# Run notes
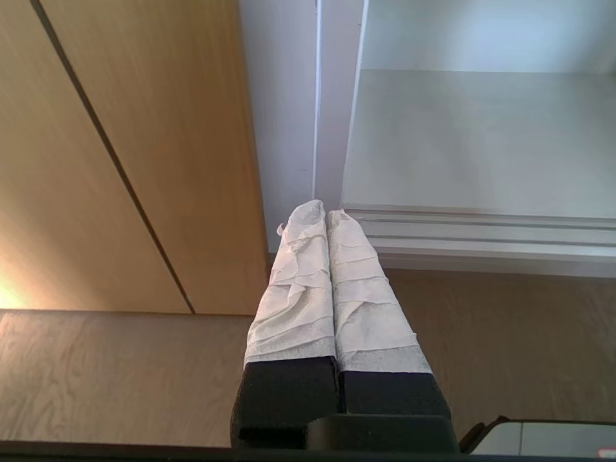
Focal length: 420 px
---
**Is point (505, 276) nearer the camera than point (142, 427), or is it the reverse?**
Closer: point (142, 427)

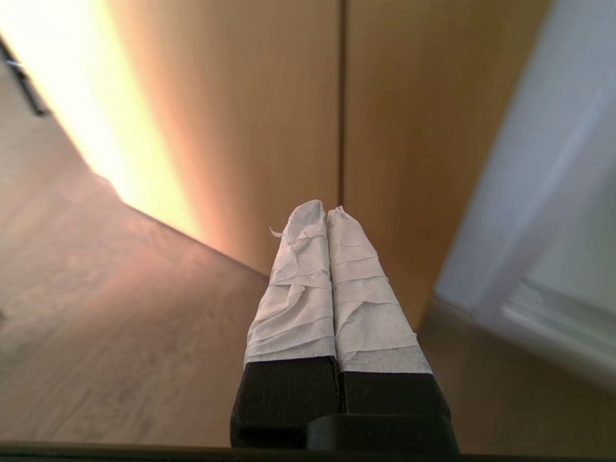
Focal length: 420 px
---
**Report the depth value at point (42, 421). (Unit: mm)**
Roughly 815 mm.

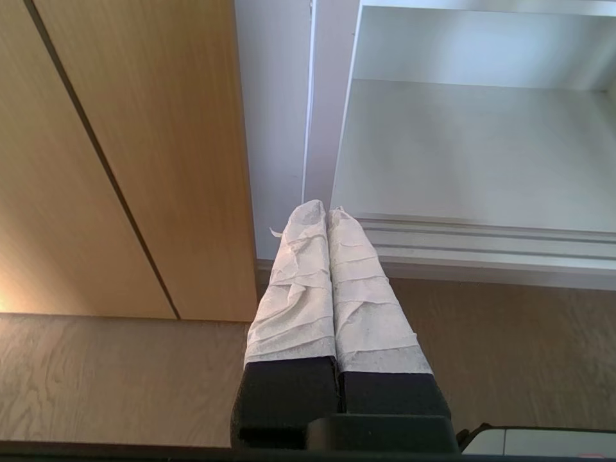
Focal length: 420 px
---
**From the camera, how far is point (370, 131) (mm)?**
Somewhere near 1073 mm.

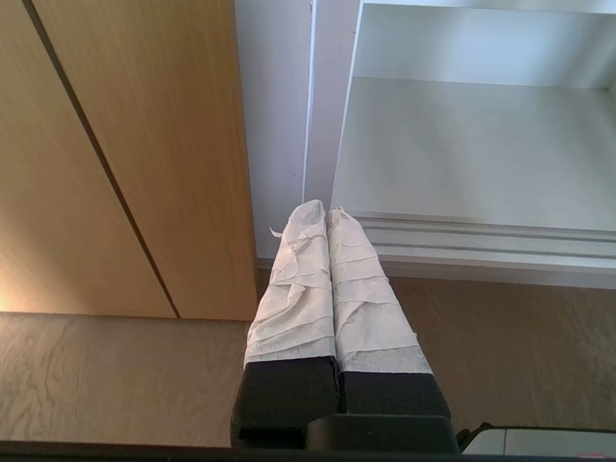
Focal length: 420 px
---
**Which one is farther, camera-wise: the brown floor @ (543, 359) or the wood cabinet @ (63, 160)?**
Farther: the brown floor

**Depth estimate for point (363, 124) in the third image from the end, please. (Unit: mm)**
446 mm or so.

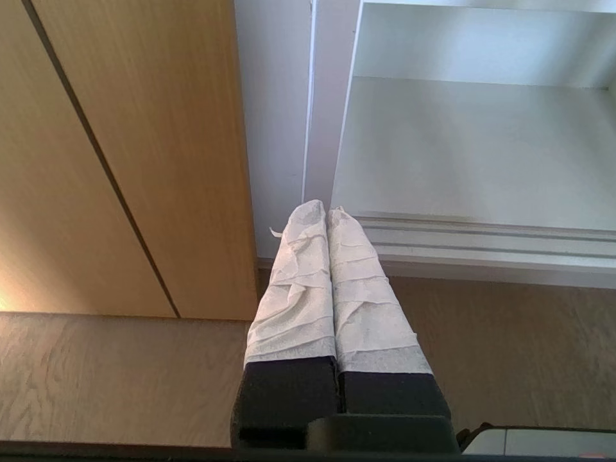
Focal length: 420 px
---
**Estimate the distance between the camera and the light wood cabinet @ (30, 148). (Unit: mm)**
Looks like 423 mm.

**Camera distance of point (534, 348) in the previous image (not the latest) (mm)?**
Somewhere near 844 mm.

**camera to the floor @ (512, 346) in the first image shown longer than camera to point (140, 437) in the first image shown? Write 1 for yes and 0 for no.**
1

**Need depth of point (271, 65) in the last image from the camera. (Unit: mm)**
About 492 mm.

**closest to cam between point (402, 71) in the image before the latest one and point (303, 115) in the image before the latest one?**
Going with point (303, 115) in the image before the latest one.

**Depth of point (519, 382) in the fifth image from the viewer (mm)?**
Its depth is about 801 mm.

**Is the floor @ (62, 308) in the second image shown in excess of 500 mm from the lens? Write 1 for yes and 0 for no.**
1

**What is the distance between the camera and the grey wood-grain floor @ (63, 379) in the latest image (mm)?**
718 mm from the camera.

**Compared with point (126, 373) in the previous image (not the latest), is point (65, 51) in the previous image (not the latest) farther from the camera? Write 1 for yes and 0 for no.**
0

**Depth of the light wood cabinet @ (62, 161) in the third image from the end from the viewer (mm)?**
I'd say 442 mm.

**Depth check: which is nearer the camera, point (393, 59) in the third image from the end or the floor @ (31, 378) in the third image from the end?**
The floor @ (31, 378) in the third image from the end is closer.

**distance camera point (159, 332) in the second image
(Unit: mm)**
Somewhere near 895 mm.

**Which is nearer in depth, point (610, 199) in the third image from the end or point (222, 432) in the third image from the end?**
Point (222, 432) in the third image from the end is the nearer one.

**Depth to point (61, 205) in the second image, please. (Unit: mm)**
That's 1135 mm.

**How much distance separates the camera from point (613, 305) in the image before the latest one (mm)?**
Estimated at 915 mm.

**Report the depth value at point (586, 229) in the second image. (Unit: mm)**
Approximately 907 mm.

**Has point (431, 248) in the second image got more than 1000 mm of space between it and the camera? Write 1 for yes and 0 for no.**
0

